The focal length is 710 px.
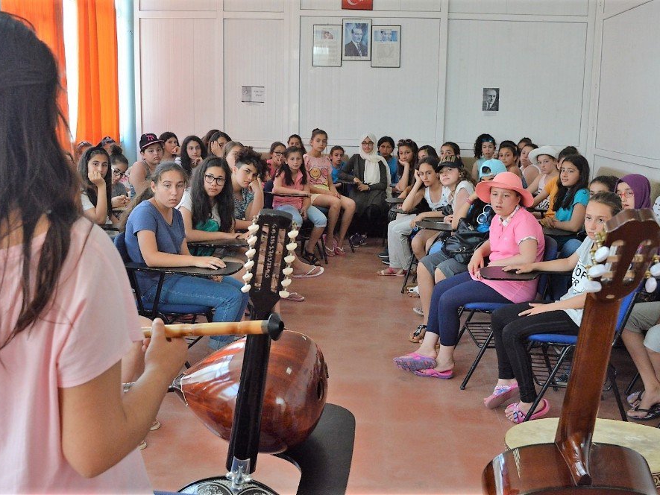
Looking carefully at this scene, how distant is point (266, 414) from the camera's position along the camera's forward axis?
1.40 metres

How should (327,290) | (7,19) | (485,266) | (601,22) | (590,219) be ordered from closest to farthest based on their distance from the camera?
(7,19)
(590,219)
(485,266)
(327,290)
(601,22)

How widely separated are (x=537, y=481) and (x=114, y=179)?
15.4 ft

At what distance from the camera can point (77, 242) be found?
0.87m

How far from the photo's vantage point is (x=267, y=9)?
921 centimetres

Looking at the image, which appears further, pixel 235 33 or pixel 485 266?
pixel 235 33

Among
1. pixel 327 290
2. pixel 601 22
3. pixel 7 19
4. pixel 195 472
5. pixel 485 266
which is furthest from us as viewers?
pixel 601 22

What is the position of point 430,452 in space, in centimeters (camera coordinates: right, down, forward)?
(40, 82, 287)

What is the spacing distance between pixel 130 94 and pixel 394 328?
250 inches

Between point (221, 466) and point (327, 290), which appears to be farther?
point (327, 290)

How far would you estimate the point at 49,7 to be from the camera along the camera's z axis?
22.3 ft

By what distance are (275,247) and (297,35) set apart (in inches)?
327

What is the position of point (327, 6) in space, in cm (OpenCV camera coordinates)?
(-4, -308, 913)

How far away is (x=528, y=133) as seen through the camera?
9.39 m

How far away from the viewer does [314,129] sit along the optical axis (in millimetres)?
8974

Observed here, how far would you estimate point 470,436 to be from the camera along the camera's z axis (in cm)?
305

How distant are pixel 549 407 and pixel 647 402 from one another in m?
0.42

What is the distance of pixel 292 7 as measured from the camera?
9157 millimetres

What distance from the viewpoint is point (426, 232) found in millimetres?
5836

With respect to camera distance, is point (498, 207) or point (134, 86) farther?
point (134, 86)

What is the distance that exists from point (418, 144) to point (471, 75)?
3.64 feet

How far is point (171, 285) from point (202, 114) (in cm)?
649

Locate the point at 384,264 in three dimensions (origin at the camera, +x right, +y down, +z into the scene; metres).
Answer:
(0.52, 0.16, 6.78)
